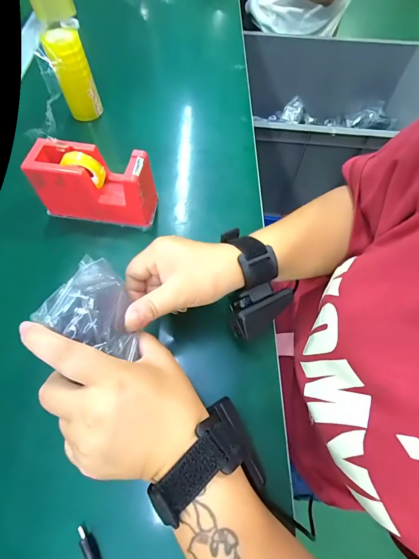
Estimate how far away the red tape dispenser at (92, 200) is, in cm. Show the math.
Endpoints: (21, 169), (155, 188)
Actual span ≈ 15.8 cm
Apparent span = √((155 − 21)² + (188 − 169)²) = 135 px
Focal length ≈ 290 px
Distance = focal length × actual span ÷ apparent span = 290 × 15.8 ÷ 135 = 33.9 cm
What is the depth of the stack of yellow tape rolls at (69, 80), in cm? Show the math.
Endpoints: (56, 27), (87, 121)
Actual span ≈ 14.5 cm
Apparent span = √((87 − 56)² + (121 − 27)²) = 99 px
Distance = focal length × actual span ÷ apparent span = 290 × 14.5 ÷ 99 = 42.5 cm
